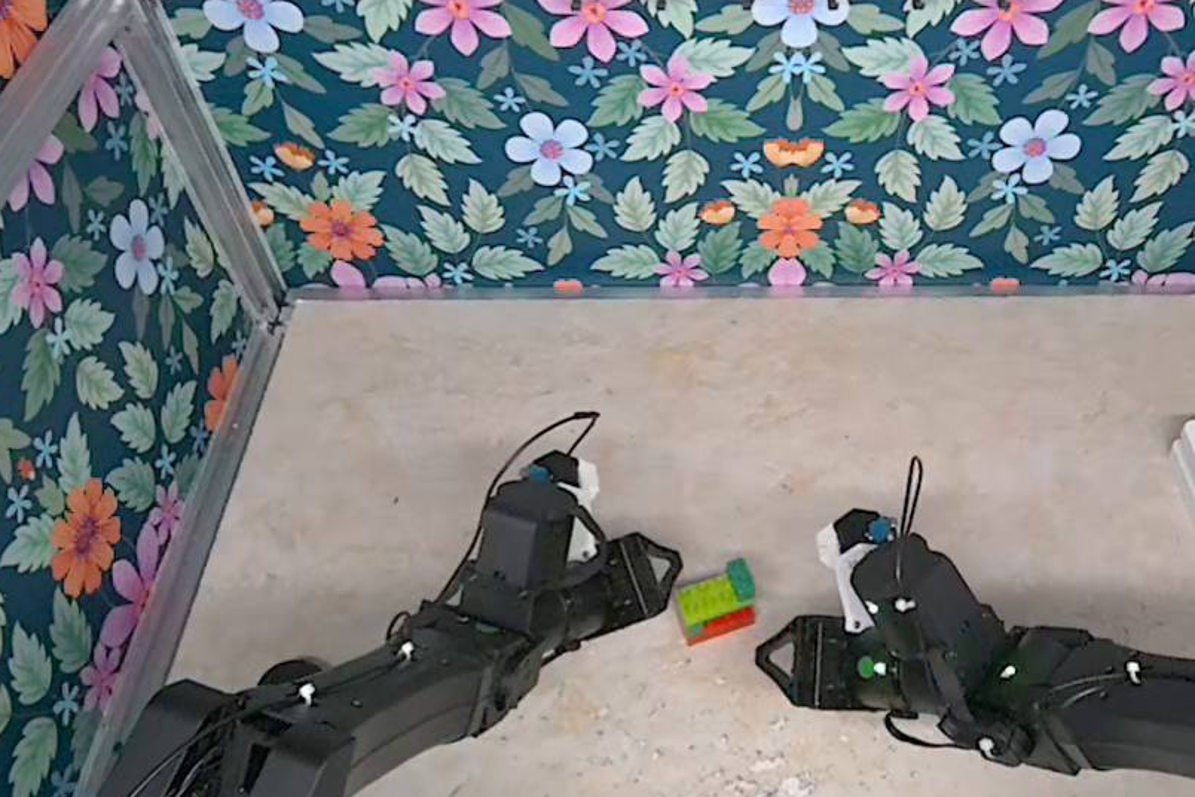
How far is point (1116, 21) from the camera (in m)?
1.014
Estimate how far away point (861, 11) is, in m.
1.000
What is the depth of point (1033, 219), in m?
1.192
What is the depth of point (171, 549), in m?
1.076
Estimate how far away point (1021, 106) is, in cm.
108.9
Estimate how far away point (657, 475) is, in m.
1.076
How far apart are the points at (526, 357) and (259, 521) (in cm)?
30.9
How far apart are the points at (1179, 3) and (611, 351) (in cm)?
64.6
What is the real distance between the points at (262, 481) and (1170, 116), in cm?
97.6
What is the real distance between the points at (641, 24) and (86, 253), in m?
0.533
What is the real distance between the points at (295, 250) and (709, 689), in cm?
68.7
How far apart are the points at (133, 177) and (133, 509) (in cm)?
31.2
